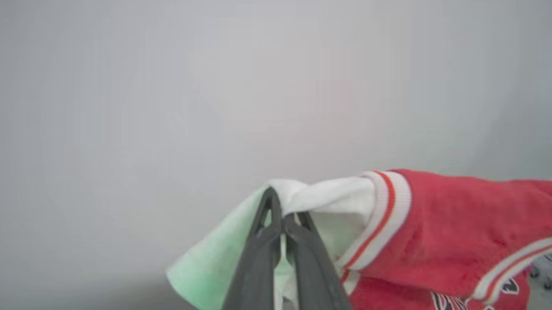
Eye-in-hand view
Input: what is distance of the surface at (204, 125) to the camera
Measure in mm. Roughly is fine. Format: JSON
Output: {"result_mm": 272}
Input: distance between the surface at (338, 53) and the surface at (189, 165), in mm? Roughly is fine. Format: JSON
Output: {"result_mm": 223}
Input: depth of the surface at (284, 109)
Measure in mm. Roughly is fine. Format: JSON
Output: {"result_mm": 293}
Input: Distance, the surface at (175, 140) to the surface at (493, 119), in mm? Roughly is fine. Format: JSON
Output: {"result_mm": 540}
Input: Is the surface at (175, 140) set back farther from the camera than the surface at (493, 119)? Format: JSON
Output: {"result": false}
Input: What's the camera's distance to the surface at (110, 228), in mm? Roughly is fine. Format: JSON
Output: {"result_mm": 292}
